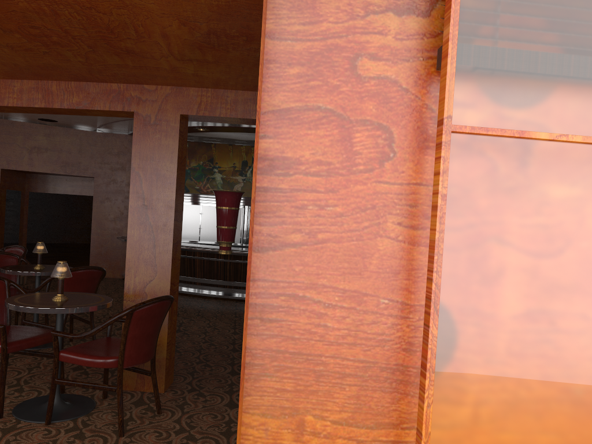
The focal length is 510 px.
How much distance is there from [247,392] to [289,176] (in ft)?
1.84

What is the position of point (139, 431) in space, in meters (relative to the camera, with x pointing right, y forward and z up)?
(-0.95, 3.10, -1.22)

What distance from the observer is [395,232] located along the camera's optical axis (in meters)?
1.32

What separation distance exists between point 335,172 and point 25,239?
1346cm

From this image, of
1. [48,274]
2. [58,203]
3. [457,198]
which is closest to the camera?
[457,198]

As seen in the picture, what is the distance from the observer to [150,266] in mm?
3765

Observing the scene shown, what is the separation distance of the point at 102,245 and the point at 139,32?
10841mm

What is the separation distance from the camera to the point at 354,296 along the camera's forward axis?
4.32ft

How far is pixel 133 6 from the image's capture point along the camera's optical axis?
2.30 metres

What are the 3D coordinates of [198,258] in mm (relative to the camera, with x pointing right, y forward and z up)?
(-2037, 10657, -615)

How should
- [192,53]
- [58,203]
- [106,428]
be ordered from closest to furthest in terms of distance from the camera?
[192,53]
[106,428]
[58,203]

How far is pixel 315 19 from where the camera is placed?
1.29m

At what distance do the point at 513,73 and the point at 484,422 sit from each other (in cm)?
85

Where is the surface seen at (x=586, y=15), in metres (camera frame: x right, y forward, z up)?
(0.71, 1.25, 0.52)

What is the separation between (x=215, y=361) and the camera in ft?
15.4

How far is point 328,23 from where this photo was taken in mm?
1295

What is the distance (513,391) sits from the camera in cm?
125

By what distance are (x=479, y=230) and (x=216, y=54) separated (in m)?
2.16

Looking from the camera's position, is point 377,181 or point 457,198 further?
point 377,181

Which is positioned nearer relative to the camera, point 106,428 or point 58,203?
point 106,428

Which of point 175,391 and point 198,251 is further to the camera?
point 198,251

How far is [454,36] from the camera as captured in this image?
1203 millimetres

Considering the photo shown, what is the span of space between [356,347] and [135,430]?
7.57ft
